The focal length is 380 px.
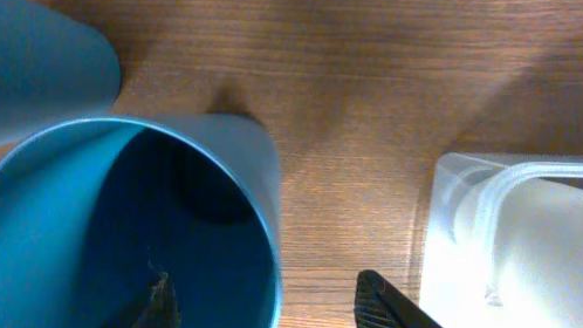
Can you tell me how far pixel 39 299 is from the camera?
0.414ft

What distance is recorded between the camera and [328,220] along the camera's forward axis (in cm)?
27.4

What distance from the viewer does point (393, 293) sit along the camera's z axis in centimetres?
8.0

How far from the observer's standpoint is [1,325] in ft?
0.364

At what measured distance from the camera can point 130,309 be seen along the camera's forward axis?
7.1 centimetres

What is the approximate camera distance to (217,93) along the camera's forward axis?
10.27 inches

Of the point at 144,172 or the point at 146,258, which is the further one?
the point at 144,172

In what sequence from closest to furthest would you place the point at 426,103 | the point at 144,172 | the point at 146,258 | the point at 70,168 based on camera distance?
the point at 70,168 < the point at 146,258 < the point at 144,172 < the point at 426,103

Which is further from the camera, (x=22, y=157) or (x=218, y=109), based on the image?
(x=218, y=109)

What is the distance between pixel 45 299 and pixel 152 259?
0.224 feet

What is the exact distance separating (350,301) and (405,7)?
0.208 m

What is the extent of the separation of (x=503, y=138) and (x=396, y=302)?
0.221 m

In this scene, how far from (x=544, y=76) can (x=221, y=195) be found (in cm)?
22.5

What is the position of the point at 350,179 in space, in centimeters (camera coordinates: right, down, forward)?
(4.1, 1.1, 26.7)

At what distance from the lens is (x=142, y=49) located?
0.844 ft

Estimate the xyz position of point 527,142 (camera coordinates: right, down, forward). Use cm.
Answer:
(15.5, -1.4, 25.7)

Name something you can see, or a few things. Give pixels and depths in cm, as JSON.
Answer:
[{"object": "blue cup", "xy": [118, 251], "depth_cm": 17.7}]

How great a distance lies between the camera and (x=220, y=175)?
0.874 ft
